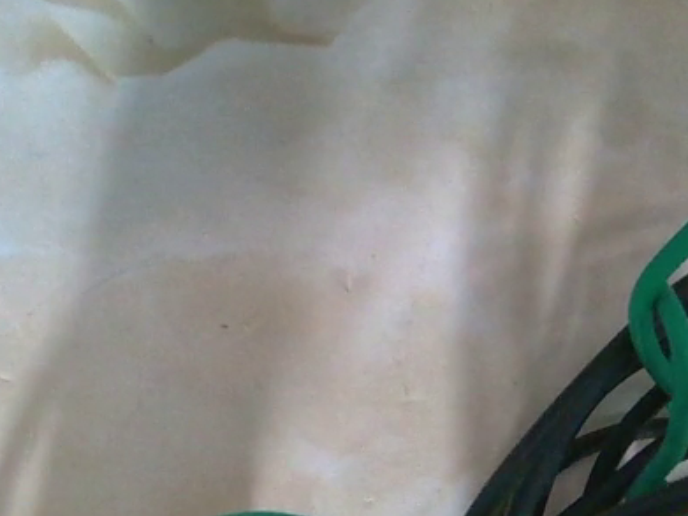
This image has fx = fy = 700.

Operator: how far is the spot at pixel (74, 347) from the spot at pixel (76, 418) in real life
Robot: 1.0 cm.
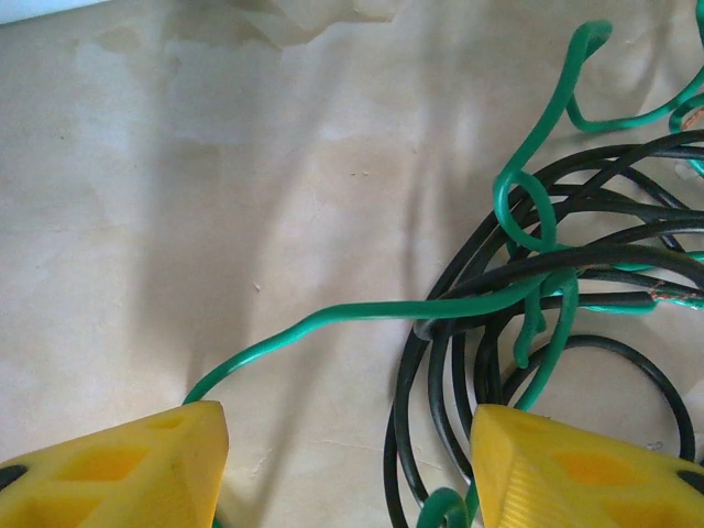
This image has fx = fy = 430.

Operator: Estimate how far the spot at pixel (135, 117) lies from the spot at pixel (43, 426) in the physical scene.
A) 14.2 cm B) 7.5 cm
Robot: B) 7.5 cm
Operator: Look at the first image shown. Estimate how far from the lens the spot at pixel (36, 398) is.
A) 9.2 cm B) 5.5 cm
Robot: A) 9.2 cm
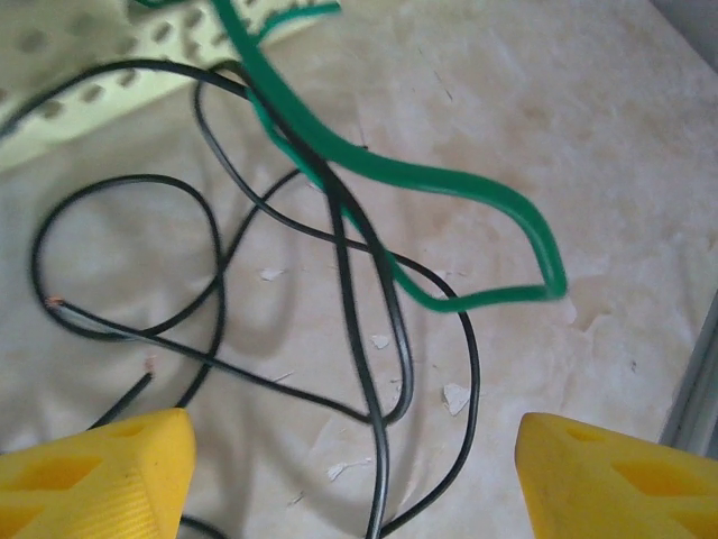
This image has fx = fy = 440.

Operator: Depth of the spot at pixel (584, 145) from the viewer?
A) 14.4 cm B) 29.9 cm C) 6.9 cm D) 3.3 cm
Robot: B) 29.9 cm
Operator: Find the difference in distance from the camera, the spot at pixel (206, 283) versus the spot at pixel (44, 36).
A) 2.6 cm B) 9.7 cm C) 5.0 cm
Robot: C) 5.0 cm
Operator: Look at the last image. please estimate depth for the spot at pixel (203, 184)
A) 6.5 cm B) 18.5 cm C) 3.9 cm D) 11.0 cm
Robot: B) 18.5 cm
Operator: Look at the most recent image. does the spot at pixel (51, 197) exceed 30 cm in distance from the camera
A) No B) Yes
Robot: A) No
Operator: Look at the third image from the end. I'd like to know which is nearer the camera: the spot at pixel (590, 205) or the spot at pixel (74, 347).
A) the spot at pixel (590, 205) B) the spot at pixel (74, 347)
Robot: B) the spot at pixel (74, 347)
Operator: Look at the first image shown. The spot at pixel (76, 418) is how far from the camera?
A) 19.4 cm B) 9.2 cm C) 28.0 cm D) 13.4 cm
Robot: B) 9.2 cm
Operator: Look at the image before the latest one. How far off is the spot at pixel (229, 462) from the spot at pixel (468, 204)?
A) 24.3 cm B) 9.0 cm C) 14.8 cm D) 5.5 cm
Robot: B) 9.0 cm
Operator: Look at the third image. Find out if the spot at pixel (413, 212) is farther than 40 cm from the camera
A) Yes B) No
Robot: B) No
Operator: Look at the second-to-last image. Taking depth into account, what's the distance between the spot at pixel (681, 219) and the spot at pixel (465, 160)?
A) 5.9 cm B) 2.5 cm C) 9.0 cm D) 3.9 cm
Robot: A) 5.9 cm
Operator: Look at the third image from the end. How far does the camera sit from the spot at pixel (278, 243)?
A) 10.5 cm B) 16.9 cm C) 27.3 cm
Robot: A) 10.5 cm
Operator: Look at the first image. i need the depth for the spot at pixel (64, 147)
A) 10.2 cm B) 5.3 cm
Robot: A) 10.2 cm
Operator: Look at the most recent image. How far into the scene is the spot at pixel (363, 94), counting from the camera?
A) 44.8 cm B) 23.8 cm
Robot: B) 23.8 cm
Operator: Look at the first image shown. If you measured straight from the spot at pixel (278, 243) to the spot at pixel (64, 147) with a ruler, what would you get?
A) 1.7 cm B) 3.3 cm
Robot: B) 3.3 cm
